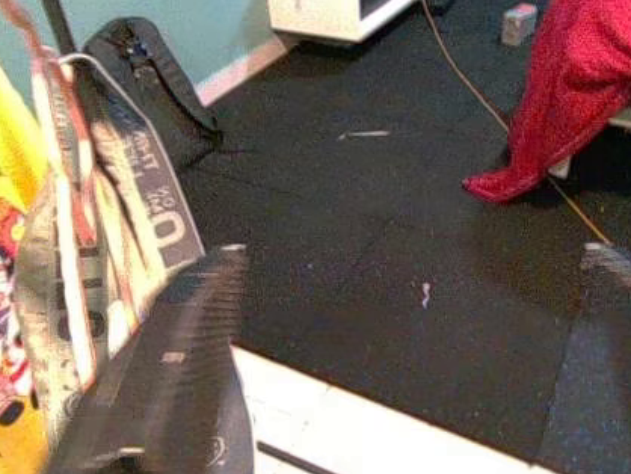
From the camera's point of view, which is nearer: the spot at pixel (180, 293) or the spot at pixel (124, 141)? The spot at pixel (180, 293) sits closer.
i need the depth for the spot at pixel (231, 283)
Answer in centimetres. About 11 cm.
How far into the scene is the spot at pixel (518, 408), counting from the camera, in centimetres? Roughly 101 cm from the viewpoint.
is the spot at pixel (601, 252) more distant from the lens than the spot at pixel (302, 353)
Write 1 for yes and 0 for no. 0
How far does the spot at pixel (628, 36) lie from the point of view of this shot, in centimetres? I'd say 107 cm.
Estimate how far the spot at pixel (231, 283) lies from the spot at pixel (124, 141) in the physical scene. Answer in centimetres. Just about 23 cm.
